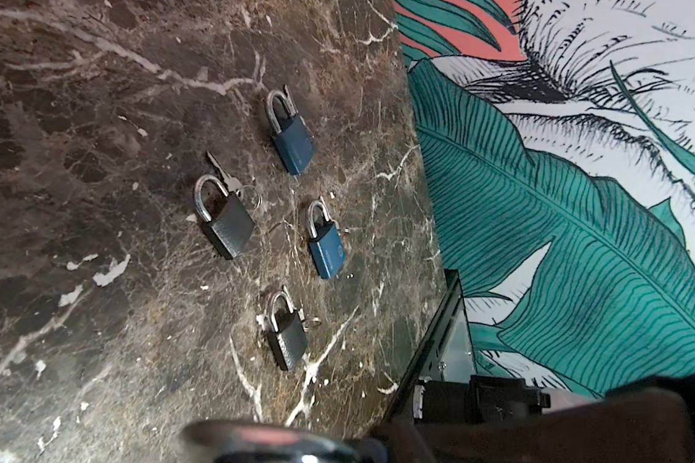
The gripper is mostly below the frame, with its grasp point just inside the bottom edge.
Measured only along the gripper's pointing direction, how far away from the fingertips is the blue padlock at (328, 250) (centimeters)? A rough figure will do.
24 centimeters
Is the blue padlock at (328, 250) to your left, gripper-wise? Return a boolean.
false
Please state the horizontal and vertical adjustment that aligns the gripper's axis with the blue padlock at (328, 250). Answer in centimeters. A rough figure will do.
right 1 centimeter / down 11 centimeters
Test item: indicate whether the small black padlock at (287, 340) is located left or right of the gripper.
left
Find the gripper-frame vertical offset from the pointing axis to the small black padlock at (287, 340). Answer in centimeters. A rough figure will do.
down 13 centimeters
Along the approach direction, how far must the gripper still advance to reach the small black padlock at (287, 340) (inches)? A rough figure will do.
6 inches
